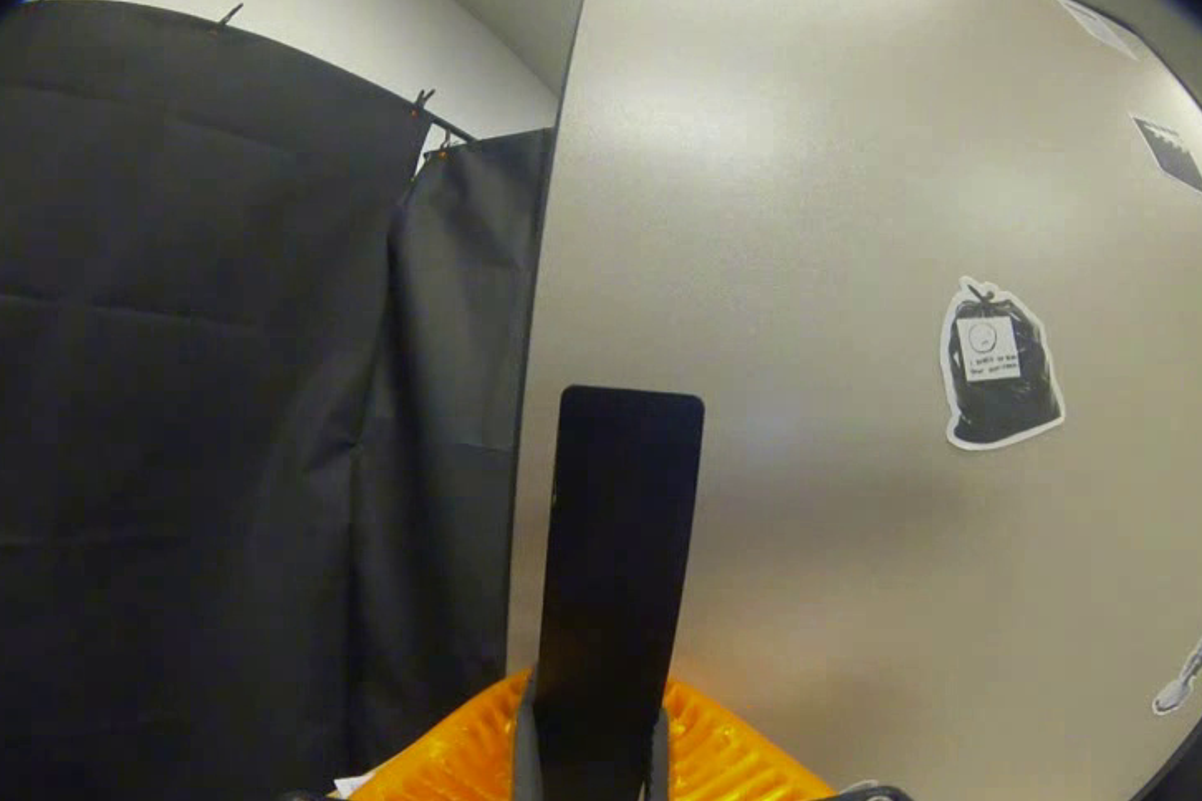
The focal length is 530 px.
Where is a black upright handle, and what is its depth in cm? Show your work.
Pixel: (613, 578)
Endpoints: (542, 605), (677, 620)
Span in the image = √((677 - 542)² + (620 - 605)²) = 136 px
Physical span ≈ 3.2 cm
Distance from the camera = focal length × physical span / span in the image = 530 × 3.2 / 136 = 12.5 cm
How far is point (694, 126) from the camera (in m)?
0.149
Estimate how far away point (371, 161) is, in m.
0.897
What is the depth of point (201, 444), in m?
0.579
